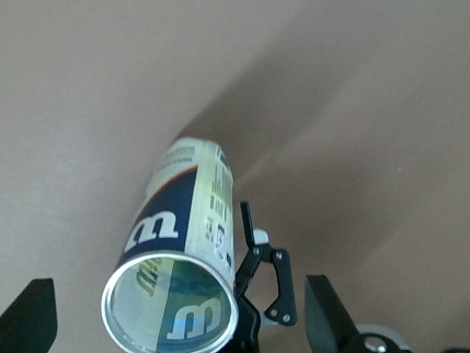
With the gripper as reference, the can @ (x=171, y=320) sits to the left.
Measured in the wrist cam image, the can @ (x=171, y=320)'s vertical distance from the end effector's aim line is 60 mm down.
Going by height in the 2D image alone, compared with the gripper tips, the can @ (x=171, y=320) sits lower.
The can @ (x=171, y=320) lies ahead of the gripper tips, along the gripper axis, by 76 mm.
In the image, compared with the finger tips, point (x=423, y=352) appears lower.
